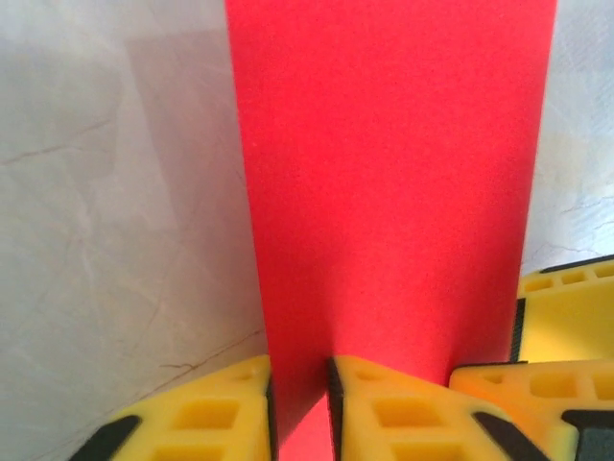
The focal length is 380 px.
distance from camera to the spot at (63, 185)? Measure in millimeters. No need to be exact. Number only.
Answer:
64
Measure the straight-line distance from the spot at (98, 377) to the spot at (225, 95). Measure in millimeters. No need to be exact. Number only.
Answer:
62
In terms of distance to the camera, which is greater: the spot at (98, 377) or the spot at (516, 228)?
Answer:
spot at (516, 228)
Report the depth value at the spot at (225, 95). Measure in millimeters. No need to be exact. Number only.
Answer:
76
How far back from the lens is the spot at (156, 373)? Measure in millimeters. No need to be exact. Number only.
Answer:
81
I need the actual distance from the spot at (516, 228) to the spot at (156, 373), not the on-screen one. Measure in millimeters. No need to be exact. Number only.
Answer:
122
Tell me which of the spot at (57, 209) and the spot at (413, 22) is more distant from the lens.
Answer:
spot at (413, 22)
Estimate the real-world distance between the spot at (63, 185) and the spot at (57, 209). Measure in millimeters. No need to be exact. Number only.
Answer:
4
